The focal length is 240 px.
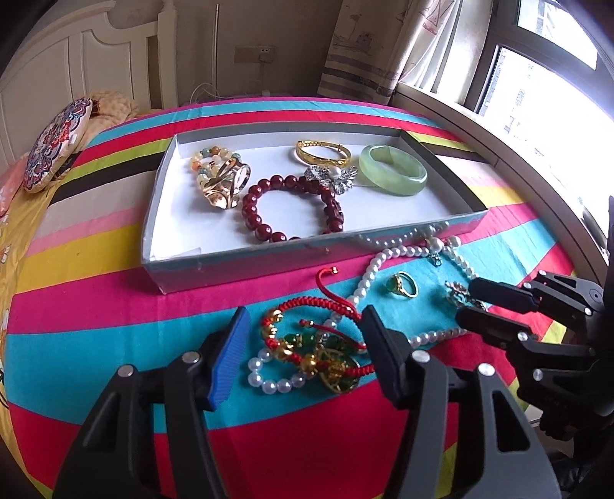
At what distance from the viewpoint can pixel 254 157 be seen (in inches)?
8.80

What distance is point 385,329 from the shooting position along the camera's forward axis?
92 mm

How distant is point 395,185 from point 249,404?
21.0cm

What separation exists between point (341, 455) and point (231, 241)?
0.145 metres

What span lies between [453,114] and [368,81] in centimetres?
36.7

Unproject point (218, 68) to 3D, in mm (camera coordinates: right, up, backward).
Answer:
(-372, 778, -721)

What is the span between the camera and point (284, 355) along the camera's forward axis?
10.7 centimetres

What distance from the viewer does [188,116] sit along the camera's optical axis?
0.994 ft

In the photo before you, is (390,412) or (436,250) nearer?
(390,412)

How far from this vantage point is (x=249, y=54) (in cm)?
71.9

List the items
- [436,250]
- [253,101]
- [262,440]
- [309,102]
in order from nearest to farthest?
[262,440]
[436,250]
[253,101]
[309,102]

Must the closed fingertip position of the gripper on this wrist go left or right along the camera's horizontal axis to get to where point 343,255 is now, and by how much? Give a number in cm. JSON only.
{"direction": "right", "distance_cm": 2.4}

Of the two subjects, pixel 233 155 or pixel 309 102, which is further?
pixel 309 102

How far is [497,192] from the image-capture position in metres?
0.295

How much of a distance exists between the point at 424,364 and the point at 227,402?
0.298 feet

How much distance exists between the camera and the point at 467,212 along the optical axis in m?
0.208

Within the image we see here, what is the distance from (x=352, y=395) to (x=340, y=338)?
3.2 cm

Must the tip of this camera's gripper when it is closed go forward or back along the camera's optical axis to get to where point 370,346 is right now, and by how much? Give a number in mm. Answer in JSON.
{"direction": "back", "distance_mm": 33}

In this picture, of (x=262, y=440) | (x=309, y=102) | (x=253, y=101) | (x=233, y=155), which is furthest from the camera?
(x=309, y=102)

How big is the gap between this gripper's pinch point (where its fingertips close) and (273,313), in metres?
0.019

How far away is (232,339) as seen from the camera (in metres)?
0.089

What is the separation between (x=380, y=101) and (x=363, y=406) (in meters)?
0.765

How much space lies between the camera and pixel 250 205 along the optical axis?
16.5cm

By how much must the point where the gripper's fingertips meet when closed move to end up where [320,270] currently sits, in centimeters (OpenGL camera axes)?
(0.9, 2.4, -1.7)

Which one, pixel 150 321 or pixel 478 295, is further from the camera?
pixel 478 295

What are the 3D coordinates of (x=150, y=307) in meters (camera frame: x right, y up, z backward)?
(-0.094, -0.033, -0.118)

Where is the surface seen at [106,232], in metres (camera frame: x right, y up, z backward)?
(-0.168, 0.017, -0.145)
